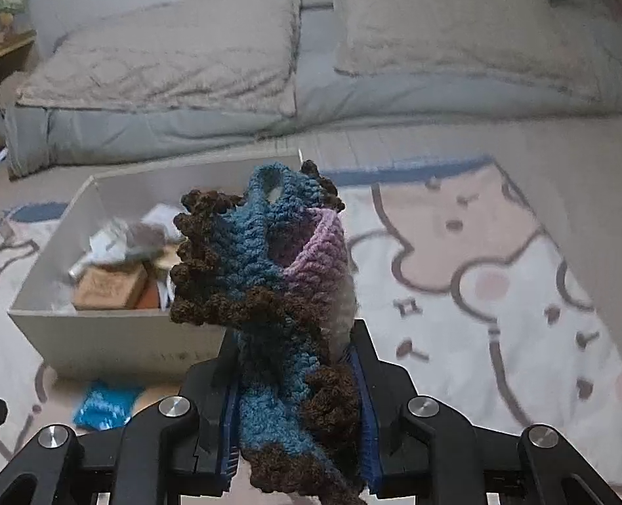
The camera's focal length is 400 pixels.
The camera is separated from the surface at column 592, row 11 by 34.0 inches.
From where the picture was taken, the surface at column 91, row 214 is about 19.4 inches away.
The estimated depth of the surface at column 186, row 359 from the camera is 13.8 inches.
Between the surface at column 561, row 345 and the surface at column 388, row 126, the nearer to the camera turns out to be the surface at column 561, row 345.
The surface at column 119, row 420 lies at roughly 13.1 inches from the camera.
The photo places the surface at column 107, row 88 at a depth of 30.3 inches.
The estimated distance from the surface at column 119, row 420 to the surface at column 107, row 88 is 29.0 inches.
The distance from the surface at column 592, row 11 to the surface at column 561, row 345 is 45.7 inches.
